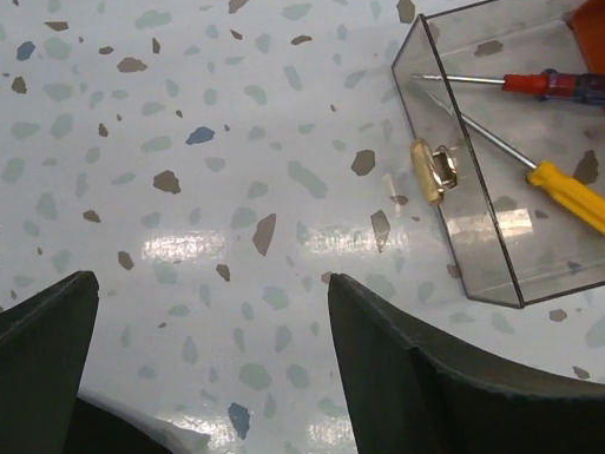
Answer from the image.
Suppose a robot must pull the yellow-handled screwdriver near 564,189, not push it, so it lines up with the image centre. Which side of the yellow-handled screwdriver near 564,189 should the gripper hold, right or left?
left
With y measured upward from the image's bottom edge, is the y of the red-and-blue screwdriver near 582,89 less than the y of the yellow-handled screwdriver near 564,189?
no
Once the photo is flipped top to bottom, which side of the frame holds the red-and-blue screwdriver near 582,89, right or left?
right
